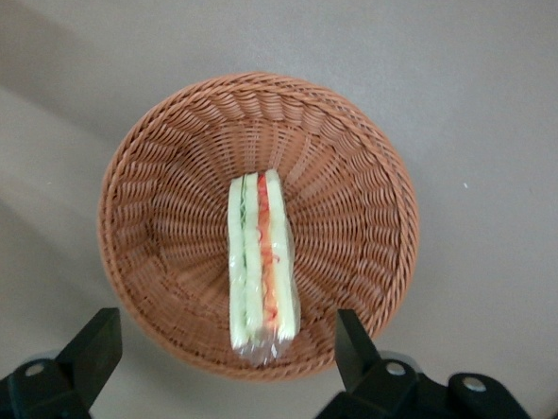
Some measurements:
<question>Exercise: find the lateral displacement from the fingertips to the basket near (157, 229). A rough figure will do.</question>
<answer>Left by 9 cm</answer>
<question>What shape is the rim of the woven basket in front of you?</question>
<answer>Round</answer>
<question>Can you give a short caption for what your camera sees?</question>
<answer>Wrapped sandwich in a wicker basket</answer>
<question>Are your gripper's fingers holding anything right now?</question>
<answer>No, they're empty</answer>
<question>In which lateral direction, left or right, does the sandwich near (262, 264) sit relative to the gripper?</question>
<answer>Right</answer>
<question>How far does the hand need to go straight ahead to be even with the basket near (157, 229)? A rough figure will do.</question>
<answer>22 cm</answer>
